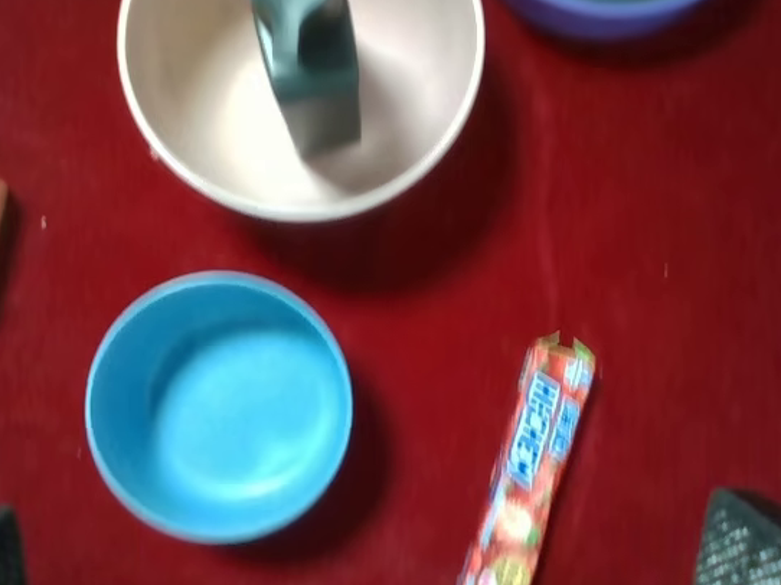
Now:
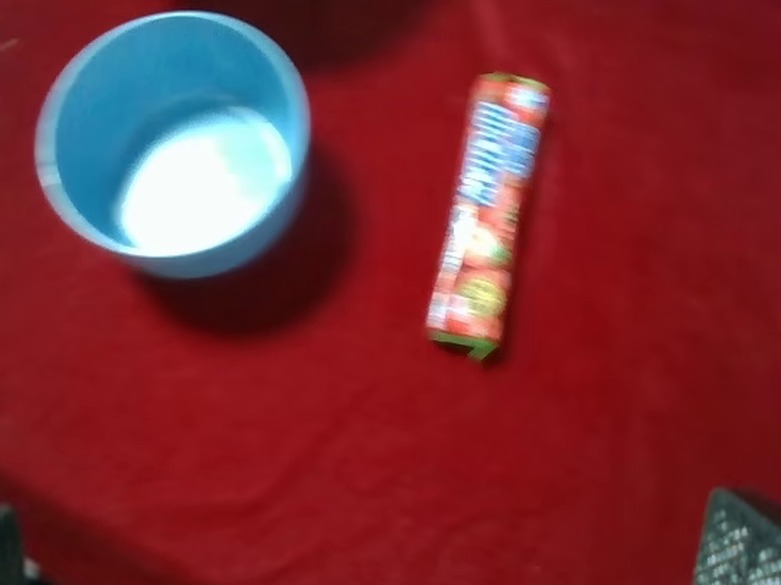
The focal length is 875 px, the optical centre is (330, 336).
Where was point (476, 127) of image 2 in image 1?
[524, 399]
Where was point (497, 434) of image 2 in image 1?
out of view
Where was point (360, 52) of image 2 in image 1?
[411, 281]
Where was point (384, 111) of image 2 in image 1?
[429, 349]
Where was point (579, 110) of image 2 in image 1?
[628, 375]
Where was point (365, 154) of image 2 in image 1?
[405, 394]
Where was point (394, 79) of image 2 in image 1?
[443, 316]
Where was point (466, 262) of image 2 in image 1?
[496, 542]
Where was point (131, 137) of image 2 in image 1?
[169, 353]
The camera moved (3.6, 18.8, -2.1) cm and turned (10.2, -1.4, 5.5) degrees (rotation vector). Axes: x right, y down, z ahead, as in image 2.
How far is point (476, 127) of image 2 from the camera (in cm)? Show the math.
In image 1: (524, 399)
Lens distortion: small
Corrected for the turn = (524, 399) rotated by (-10.2, 1.4, -5.5) degrees = (565, 539)
Parallax in y = 539 − 127 = 412 px
Pixels from centre = 539 − 336 = 203 px
Depth = (focal length × move down − pixels from centre × move ahead) / parallax = (875 × 18.8 − 203 × (-2.1)) / 412 = (16450 − (-426.3)) / 412 = 16876.3 / 412 = 41.0 cm
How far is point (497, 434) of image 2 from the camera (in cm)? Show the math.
In image 1: out of view, so can't triangulate
Estimated depth ≈ 39.7 cm
